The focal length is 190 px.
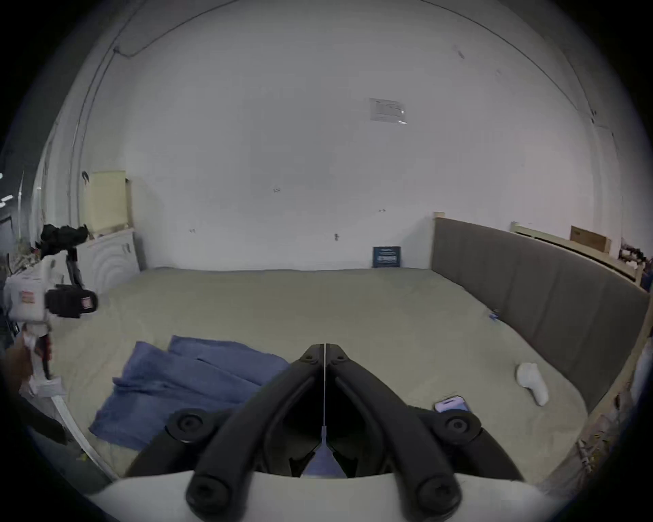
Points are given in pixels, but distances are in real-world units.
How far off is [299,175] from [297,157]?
0.351ft

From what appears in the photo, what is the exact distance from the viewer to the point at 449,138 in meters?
0.927

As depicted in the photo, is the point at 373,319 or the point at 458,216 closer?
the point at 373,319

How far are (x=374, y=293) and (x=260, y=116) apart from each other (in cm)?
119.1

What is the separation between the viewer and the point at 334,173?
1.026 m

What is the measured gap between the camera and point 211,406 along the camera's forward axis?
0.275 meters

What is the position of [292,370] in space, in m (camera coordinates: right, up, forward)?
(-0.016, -0.051, 0.080)

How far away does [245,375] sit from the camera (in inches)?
14.66

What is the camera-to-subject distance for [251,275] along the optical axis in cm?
103.0

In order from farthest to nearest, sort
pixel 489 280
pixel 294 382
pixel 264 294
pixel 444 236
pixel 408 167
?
1. pixel 408 167
2. pixel 444 236
3. pixel 264 294
4. pixel 489 280
5. pixel 294 382

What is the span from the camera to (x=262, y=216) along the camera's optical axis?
1.094 m

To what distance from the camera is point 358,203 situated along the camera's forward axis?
3.520 ft

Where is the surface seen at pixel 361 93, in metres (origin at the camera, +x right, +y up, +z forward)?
(0.210, 1.016, 0.870)

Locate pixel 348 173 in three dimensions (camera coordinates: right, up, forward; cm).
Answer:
(12.4, 49.9, 102.5)

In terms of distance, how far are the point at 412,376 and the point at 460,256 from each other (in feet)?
2.086

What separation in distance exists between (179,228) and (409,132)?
65.45 inches

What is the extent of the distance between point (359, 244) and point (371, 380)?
1.093 metres

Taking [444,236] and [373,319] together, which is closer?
[373,319]

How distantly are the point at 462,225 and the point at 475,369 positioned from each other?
2.119 ft

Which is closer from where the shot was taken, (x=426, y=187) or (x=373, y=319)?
(x=373, y=319)

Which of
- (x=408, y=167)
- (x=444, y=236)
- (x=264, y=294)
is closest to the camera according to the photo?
(x=264, y=294)

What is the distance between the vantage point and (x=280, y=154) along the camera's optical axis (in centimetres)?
99.2

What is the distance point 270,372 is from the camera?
390 millimetres
